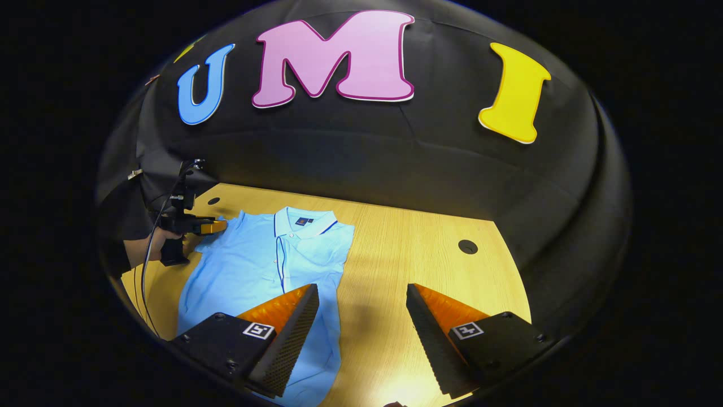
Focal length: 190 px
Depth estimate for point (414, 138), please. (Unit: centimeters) Approximately 34.2 centimeters
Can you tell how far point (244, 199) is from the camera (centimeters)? Approximately 52.9 centimeters
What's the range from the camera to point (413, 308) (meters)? Approximately 0.115 meters
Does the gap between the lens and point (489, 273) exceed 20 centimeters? Yes
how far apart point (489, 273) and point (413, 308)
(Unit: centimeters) Approximately 30.8 centimeters
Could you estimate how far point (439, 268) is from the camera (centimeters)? Approximately 32.4 centimeters
